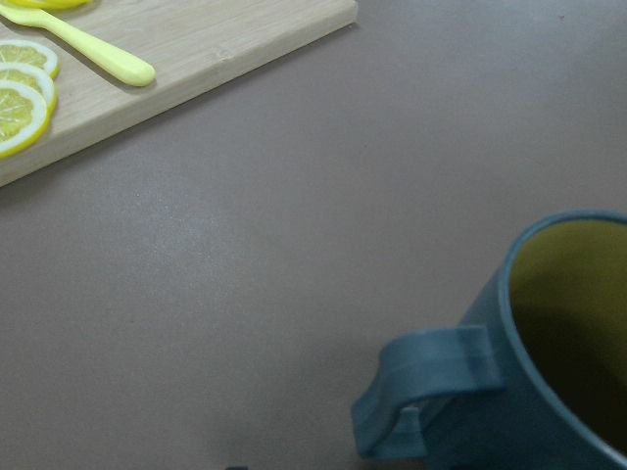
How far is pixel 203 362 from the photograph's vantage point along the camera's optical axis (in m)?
0.20

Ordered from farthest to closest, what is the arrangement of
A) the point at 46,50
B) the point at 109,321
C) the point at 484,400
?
the point at 46,50
the point at 109,321
the point at 484,400

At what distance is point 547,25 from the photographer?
17.01 inches

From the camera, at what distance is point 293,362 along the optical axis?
20.0 cm

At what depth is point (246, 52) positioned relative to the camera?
318 millimetres

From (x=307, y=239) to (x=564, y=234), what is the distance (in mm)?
128

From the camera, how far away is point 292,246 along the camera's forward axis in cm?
23.9

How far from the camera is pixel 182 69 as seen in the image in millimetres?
296

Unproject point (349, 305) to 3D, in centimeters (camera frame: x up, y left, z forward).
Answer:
(-3.3, -1.7, 22.1)

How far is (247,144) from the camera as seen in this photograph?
0.929 feet

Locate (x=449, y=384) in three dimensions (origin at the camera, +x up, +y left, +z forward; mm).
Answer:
(-39, -36, 122)

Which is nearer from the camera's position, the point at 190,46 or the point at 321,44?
the point at 190,46

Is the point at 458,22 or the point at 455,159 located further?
the point at 458,22

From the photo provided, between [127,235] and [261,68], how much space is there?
0.561 ft

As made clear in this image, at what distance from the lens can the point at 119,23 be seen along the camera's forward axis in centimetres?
31.9

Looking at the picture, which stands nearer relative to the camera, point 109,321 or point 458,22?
point 109,321

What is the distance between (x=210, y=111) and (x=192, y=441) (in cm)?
20.4

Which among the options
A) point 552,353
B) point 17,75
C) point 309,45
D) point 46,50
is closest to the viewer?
point 552,353

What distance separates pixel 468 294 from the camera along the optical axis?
9.14 inches

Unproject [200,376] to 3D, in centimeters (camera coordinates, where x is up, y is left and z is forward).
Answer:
(-5.8, 4.8, 19.2)

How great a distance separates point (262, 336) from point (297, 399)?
32 millimetres

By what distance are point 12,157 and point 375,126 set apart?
21.3 cm

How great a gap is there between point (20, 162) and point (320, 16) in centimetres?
24.3
